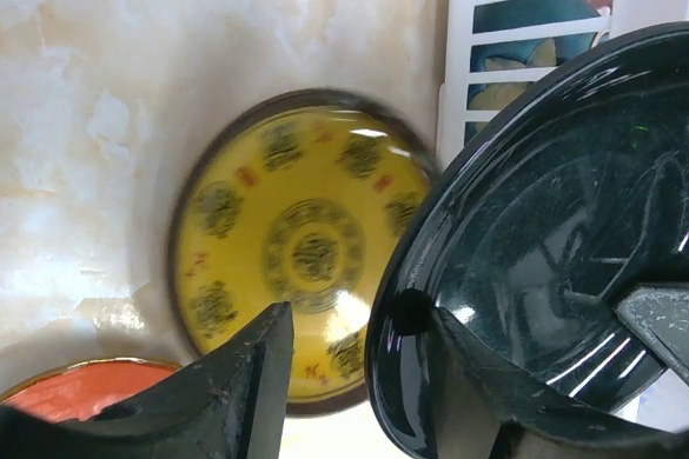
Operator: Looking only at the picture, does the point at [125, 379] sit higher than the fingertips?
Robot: No
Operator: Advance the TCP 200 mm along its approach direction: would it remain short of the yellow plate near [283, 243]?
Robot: No
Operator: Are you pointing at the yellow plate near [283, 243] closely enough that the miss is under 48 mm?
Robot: No
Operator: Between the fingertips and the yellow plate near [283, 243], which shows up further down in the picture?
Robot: The fingertips
